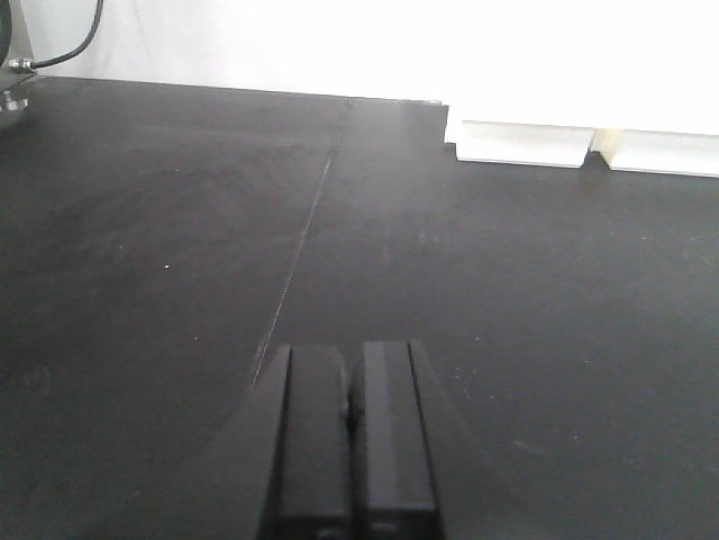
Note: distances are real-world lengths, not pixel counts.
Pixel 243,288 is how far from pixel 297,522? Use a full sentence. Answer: The real-world distance between pixel 297,522 and pixel 243,288 is approximately 0.324 meters.
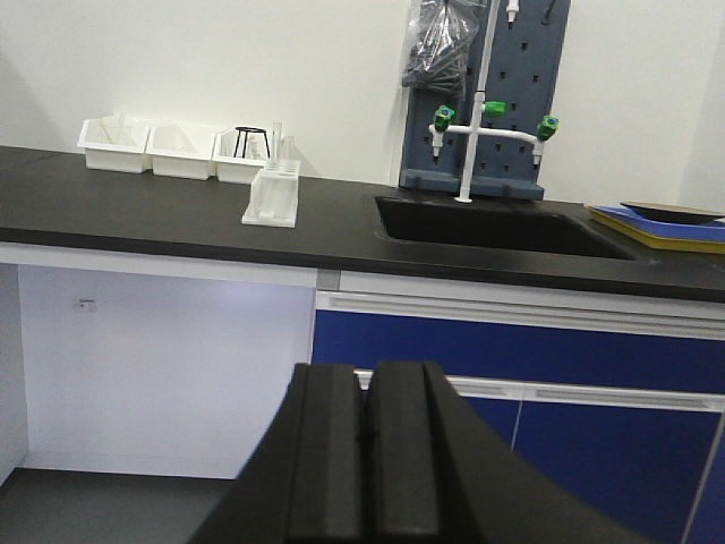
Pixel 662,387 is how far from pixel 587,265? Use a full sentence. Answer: The real-world distance between pixel 587,265 and pixel 662,387 is approximately 0.264 meters.
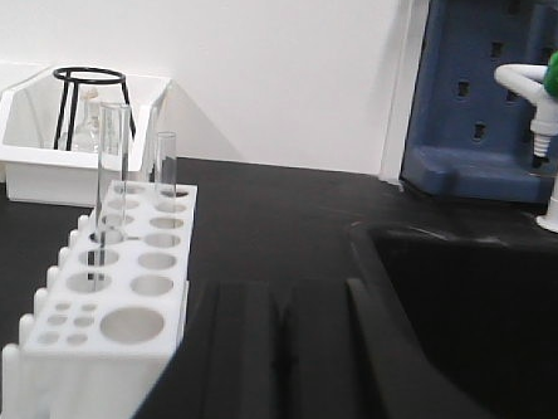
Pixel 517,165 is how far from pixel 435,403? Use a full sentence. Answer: The real-world distance between pixel 435,403 and pixel 517,165 is approximately 0.838 meters.
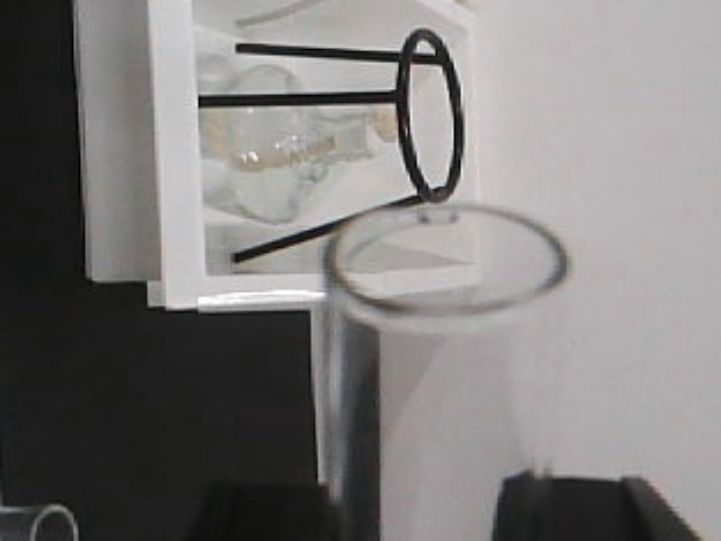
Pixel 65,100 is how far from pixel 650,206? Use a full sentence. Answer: The real-world distance between pixel 650,206 and pixel 65,100 is approximately 0.316 meters.
